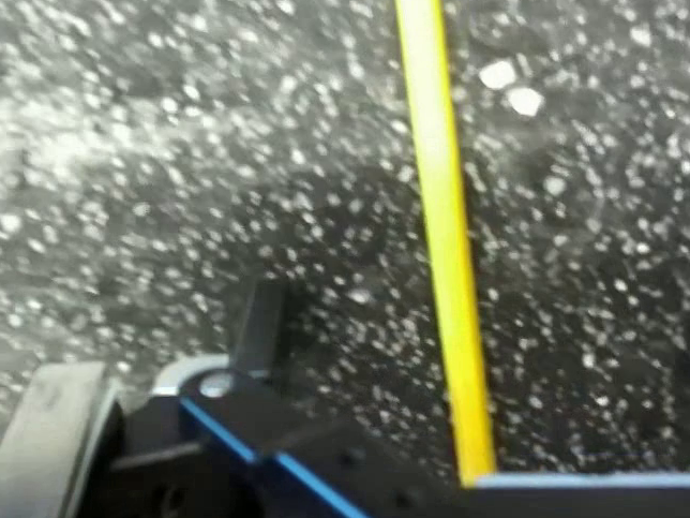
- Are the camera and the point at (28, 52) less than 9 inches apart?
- Yes.
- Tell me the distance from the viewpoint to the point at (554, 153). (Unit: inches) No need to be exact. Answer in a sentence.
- I'd estimate 6 inches.
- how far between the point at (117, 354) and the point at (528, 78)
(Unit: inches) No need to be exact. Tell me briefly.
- Close to 4 inches.
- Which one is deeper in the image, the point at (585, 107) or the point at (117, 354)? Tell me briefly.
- Probably the point at (117, 354).
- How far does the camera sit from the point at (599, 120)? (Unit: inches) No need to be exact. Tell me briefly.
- Looks like 6 inches.
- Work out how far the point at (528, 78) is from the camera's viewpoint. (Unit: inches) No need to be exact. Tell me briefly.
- 6 inches or so.
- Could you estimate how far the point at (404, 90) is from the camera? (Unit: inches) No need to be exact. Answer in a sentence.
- I'd say 6 inches.
